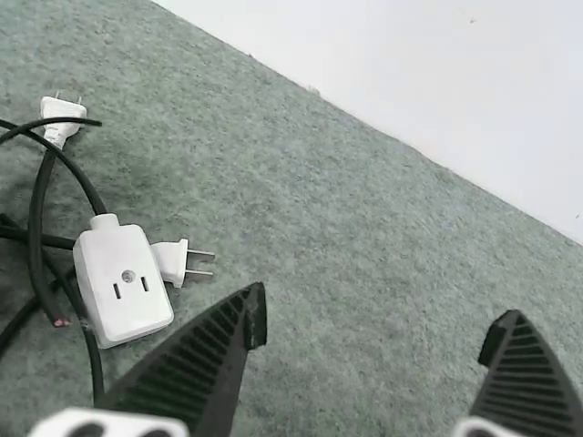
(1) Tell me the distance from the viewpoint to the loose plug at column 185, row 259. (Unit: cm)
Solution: roughly 22 centimeters
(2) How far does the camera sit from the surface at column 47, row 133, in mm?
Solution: roughly 240 millimeters
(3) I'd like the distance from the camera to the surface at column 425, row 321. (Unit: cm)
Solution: roughly 28 centimeters
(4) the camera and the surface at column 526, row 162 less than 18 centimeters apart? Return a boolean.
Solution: false
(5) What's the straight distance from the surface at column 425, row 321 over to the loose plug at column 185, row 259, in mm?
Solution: roughly 168 millimeters
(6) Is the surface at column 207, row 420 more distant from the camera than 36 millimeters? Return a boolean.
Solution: true
